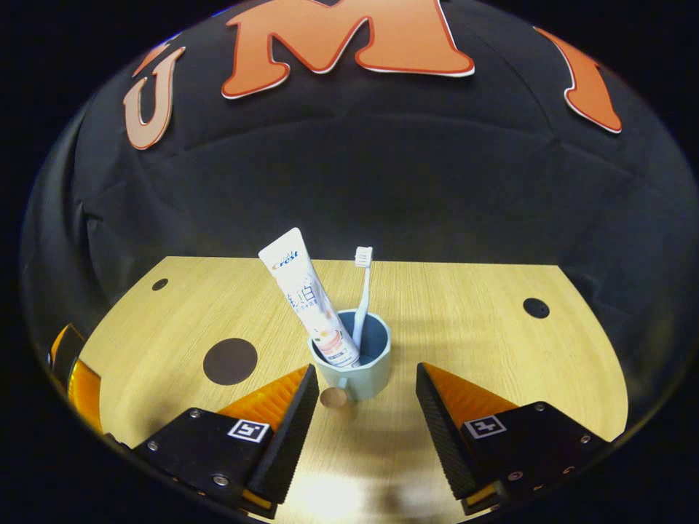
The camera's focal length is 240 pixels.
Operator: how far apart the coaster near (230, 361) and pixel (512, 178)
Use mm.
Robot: Roughly 484 millimetres.
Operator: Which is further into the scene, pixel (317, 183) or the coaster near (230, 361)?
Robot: It's pixel (317, 183).
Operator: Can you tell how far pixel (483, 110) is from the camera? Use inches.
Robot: I'd say 7.8 inches.
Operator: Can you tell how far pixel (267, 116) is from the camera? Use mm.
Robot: About 261 millimetres.
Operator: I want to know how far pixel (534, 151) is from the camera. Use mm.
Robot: I'd say 211 millimetres.
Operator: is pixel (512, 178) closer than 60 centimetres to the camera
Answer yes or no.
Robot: yes
